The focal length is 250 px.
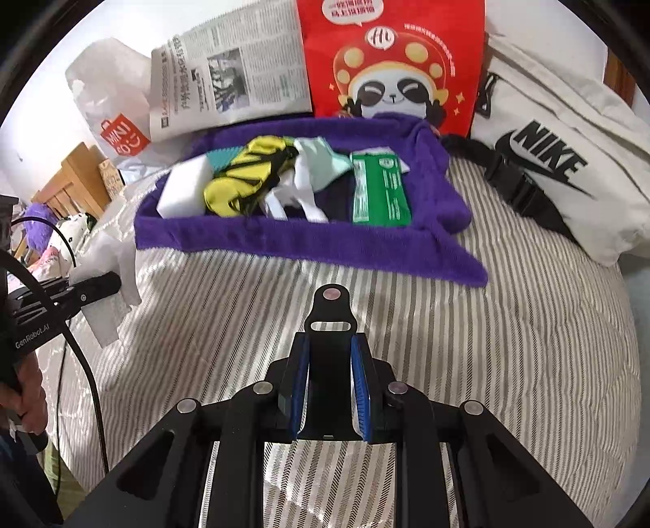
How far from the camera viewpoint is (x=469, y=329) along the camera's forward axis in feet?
0.538

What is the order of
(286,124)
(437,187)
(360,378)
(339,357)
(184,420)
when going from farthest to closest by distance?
(286,124) → (437,187) → (339,357) → (360,378) → (184,420)

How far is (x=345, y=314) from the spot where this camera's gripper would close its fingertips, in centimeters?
1.8

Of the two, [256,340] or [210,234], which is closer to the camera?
[256,340]

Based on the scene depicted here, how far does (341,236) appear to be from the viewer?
0.609 ft

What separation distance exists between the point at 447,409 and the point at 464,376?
9.6cm

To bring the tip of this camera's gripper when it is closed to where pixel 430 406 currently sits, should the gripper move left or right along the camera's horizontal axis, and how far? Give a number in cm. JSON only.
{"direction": "right", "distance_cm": 3.1}

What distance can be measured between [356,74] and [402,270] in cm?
26.3

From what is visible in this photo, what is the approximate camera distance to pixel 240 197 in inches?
7.76

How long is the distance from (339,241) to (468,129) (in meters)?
0.266

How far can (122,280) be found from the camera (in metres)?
0.144

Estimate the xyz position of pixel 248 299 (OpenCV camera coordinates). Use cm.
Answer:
(-6.9, 1.9, 20.2)

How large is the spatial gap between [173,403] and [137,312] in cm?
11.5

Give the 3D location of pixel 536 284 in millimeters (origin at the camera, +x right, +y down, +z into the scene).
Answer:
(193, 7, 175)

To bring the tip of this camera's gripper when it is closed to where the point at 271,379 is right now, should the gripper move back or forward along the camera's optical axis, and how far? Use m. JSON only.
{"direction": "back", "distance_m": 0.043}

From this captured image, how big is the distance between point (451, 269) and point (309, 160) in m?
0.175

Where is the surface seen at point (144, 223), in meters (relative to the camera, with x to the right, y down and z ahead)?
(-0.221, -0.062, 0.232)

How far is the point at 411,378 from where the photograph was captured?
15.3 cm

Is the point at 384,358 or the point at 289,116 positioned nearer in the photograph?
the point at 384,358

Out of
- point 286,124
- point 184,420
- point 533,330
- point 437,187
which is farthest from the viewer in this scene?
point 286,124

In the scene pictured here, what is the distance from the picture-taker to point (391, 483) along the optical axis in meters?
0.114

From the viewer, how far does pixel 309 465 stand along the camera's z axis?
0.416 feet

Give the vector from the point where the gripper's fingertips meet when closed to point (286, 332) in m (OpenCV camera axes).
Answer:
(-0.034, 0.006, 0.054)

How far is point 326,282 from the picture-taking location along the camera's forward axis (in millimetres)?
201

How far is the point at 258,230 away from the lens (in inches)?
7.86

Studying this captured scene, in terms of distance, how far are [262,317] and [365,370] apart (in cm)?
12.2

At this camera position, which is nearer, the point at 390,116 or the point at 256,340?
the point at 256,340
